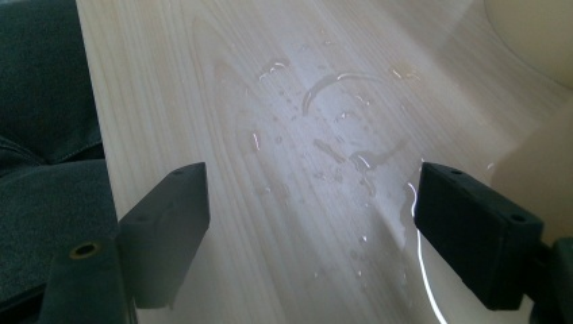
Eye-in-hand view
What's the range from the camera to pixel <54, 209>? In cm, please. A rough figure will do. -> 22 cm
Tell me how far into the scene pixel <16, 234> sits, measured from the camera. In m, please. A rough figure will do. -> 0.21 m
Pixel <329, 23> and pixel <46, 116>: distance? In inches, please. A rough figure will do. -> 11 in
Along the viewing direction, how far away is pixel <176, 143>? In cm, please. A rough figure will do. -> 15 cm
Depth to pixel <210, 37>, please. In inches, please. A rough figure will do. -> 7 in
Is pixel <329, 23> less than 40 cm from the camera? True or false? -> true
